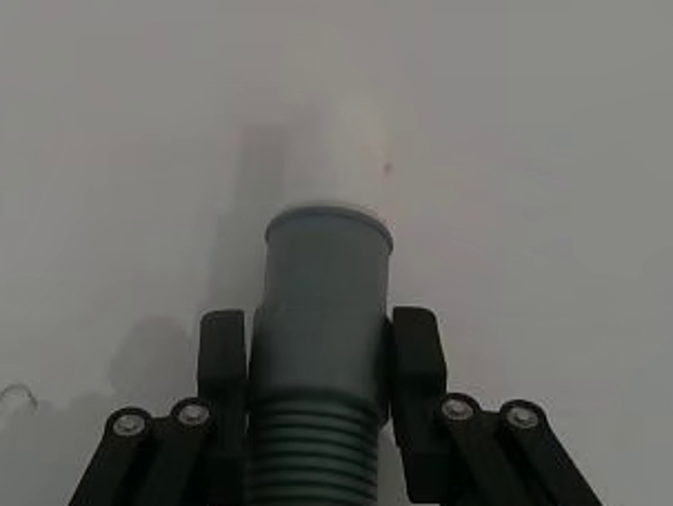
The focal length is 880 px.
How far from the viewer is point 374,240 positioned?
16.9 cm

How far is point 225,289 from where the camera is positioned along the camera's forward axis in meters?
0.198

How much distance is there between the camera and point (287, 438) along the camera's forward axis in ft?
0.489

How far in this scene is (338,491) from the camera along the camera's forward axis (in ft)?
0.483

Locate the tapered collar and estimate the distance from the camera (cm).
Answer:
[327, 271], 16.4 cm

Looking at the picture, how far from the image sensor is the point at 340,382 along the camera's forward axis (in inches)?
6.03

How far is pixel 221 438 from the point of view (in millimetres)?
142

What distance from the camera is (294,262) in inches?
6.54
